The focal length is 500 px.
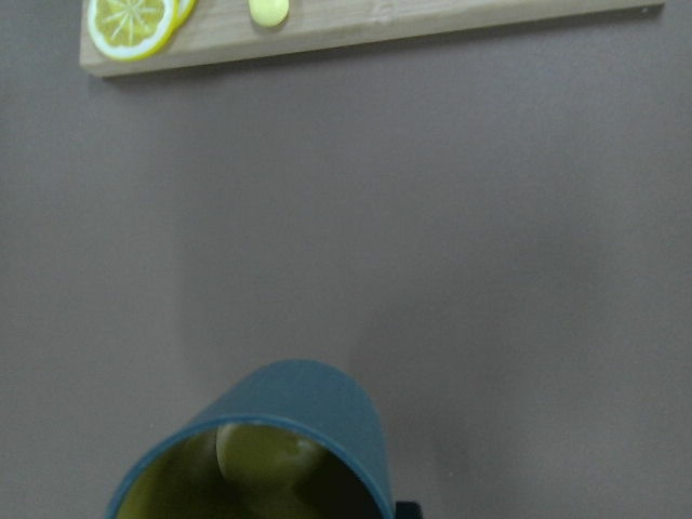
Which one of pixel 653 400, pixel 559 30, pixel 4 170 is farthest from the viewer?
pixel 4 170

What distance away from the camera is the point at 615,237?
0.806 feet

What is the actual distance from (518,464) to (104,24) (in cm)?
33.4

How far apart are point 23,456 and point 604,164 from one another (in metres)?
0.371

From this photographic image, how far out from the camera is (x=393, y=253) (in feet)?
0.881

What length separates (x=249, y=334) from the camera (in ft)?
0.921

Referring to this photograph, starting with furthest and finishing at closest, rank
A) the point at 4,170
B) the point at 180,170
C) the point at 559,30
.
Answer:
the point at 4,170
the point at 180,170
the point at 559,30

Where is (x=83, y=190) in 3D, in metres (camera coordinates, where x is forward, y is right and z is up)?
(0.314, -0.166, 0.042)

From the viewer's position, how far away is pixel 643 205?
0.803ft

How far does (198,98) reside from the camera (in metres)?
0.304

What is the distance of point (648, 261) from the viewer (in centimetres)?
24.2

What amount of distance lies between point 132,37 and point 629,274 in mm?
299

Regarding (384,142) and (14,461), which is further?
(14,461)

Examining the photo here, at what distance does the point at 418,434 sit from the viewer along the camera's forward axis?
0.256 m

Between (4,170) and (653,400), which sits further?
(4,170)

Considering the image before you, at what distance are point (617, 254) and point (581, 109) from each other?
0.076 metres

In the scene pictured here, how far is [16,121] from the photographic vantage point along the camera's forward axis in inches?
13.06

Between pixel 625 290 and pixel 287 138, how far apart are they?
0.195m

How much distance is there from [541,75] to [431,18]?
0.212ft

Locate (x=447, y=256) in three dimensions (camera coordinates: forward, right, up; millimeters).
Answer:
(262, 52, 1)

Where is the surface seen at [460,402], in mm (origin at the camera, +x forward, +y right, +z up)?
(253, 57, -73)

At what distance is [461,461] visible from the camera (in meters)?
0.250

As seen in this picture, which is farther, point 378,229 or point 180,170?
point 180,170
